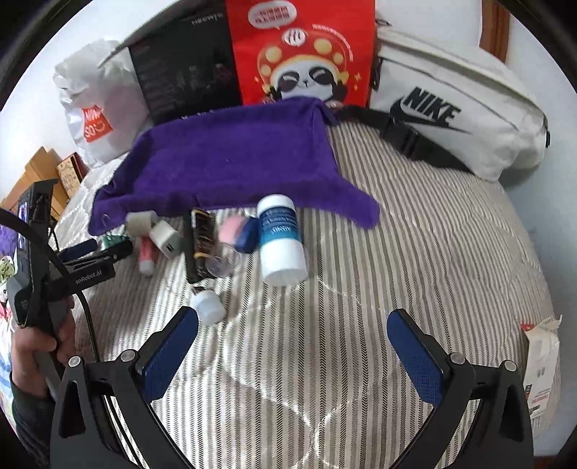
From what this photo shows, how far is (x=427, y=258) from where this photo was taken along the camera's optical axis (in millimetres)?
191

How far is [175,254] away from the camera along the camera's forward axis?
20.8cm

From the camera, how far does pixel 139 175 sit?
0.965 ft

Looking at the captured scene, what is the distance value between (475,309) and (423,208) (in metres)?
0.130

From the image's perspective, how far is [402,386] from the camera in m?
0.132

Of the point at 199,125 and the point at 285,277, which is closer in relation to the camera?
the point at 285,277

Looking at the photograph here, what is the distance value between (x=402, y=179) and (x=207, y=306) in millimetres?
265

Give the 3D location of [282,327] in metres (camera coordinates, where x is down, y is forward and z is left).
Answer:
(0.065, 0.168, 0.008)

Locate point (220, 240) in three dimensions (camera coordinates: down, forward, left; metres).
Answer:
(-0.004, 0.202, 0.069)

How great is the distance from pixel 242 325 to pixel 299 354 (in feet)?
0.171

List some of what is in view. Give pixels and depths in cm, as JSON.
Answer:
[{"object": "small white cap", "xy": [207, 307], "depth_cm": 15.9}, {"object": "blue label", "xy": [279, 225], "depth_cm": 18.0}]

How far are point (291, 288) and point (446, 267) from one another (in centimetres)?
15.6

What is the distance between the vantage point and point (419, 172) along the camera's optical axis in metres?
0.262

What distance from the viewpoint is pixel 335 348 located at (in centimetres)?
15.6

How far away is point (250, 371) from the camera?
0.485ft

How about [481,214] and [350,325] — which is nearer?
[350,325]

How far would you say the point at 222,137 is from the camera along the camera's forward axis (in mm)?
321

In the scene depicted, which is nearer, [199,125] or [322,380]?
[322,380]
